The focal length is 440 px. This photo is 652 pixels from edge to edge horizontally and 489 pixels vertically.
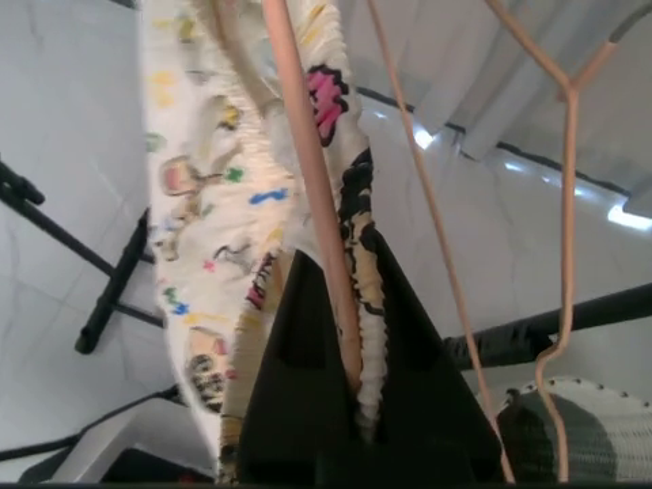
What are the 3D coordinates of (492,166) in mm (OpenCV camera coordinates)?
(485, -230, 1308)

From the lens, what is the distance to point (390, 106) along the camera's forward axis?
4.388 ft

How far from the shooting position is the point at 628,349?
1.197 meters

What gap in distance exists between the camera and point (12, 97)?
1229mm

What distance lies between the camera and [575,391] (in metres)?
0.747

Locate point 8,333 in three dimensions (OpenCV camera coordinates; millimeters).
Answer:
(-793, 223, 1038)

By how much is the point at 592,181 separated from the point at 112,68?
147.4 centimetres

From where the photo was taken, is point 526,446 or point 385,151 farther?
point 385,151

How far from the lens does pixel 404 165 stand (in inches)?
50.60

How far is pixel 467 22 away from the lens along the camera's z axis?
1.012 m

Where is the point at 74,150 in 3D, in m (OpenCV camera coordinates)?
(-0.719, -0.270, 1.199)

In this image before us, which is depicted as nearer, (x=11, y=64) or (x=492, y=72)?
(x=492, y=72)

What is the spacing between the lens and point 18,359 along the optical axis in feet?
3.357

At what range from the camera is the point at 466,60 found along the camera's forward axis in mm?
1067

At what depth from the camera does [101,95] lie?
4.123ft

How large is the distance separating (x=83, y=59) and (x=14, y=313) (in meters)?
0.781

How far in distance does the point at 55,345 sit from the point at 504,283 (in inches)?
46.46

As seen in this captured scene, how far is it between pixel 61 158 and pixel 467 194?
45.72 inches

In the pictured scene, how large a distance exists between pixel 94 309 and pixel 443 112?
1.056 meters

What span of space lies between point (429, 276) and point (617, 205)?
2.022 feet

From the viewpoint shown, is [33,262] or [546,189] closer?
[33,262]
